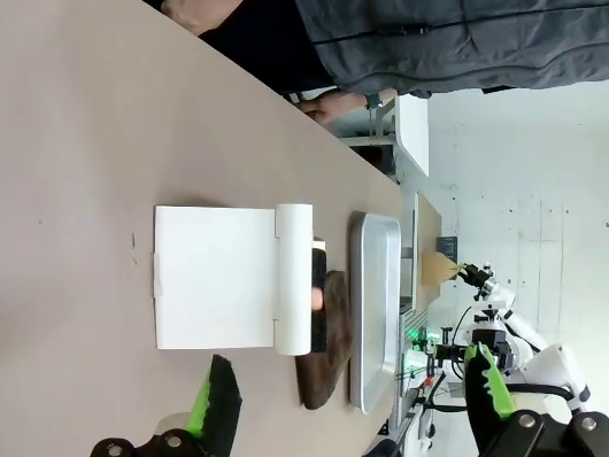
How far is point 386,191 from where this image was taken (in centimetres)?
92.9

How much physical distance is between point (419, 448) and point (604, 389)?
8.080 feet

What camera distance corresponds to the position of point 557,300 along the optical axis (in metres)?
3.591

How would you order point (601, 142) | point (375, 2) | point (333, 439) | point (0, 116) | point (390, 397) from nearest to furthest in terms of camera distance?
point (0, 116), point (375, 2), point (333, 439), point (390, 397), point (601, 142)

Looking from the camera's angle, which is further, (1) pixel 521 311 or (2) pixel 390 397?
(1) pixel 521 311

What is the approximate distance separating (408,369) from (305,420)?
5.645 ft

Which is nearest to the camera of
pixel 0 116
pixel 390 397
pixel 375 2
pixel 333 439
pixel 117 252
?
pixel 0 116

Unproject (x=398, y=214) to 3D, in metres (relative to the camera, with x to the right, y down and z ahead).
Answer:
(0.235, -0.038, 1.023)

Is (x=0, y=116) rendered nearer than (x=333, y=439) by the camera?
Yes

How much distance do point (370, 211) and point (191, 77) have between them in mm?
545

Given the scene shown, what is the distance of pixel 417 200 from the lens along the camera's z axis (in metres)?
2.144

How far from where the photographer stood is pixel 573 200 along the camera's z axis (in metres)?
3.573

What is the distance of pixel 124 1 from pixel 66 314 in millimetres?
210

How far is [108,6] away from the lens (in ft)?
0.761

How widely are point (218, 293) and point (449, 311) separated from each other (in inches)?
151.41

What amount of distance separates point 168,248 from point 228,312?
63mm

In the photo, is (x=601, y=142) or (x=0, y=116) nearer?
(x=0, y=116)

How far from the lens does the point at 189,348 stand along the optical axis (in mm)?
284

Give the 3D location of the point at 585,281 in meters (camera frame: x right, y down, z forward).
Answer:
(2.800, 0.496, 3.465)

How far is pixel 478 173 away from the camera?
4.059m

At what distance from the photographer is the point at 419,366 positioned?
82.00 inches

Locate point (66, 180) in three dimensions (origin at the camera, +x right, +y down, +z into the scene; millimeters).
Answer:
(-139, -29, 214)

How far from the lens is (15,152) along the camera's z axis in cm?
18.2
